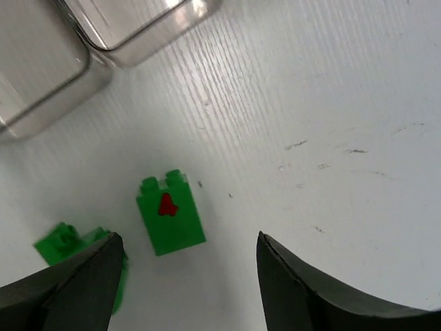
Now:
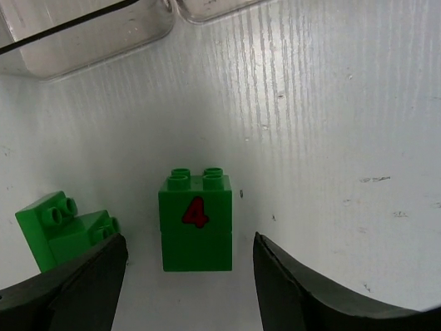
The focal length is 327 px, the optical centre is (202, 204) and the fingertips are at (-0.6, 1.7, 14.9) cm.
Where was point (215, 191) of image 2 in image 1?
[176, 185]
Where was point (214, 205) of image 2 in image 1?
[178, 196]
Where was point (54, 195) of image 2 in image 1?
[57, 226]
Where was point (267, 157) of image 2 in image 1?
[211, 151]
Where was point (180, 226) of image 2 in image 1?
[158, 218]
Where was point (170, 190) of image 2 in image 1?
[143, 194]
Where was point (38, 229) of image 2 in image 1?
[54, 251]
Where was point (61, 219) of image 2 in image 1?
[68, 241]
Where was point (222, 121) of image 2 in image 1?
[169, 133]
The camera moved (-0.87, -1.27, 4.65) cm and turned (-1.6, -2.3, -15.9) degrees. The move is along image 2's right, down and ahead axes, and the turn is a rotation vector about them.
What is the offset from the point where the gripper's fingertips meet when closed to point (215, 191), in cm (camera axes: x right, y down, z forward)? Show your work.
In image 1: (176, 185)
Lens distortion: small
Corrected for the turn = (176, 185) rotated by (1.6, 2.3, 15.9) degrees = (196, 171)
Disparity in y = 171 - 191 = -20 px
Pixels from centre = 171 - 204 = -33 px
Depth = (focal length * move down - pixels from centre * move ahead) / disparity = (327 * (-1.27) - (-33) * 4.65) / (-20) = (-415.29 - (-153.45)) / (-20) = -261.84 / (-20) = 13.1 cm
Right of the camera = (x - centre x) * depth / focal length = (215 - 202) * 13.1 / 327 = 0.5 cm
Down from the camera = (y - centre y) * depth / focal length = (191 - 204) * 13.1 / 327 = -0.5 cm
From the fingertips = (right, down, depth) - fingertips = (0.5, -0.5, 13.1) - (-0.6, 1.7, 14.9) = (1.1, -2.2, -1.8) cm
Between the fingers? no
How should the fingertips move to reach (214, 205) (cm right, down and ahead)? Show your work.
In image 1: (178, 196)
Lens distortion: small
Corrected for the turn = (178, 196) rotated by (1.6, 2.3, 15.9) degrees = (195, 183)
Disparity in y = 183 - 205 = -22 px
Pixels from centre = 183 - 204 = -21 px
Depth = (focal length * move down - pixels from centre * move ahead) / disparity = (327 * (-1.27) - (-21) * 4.65) / (-22) = (-415.29 - (-97.65)) / (-22) = -317.64 / (-22) = 14.4 cm
Right of the camera = (x - centre x) * depth / focal length = (214 - 202) * 14.4 / 327 = 0.5 cm
Down from the camera = (y - centre y) * depth / focal length = (205 - 204) * 14.4 / 327 = 0.0 cm
From the fingertips = (right, down, depth) - fingertips = (0.5, 0.0, 14.4) - (-0.6, 1.7, 14.9) = (1.1, -1.7, -0.5) cm
Between the fingers? maybe
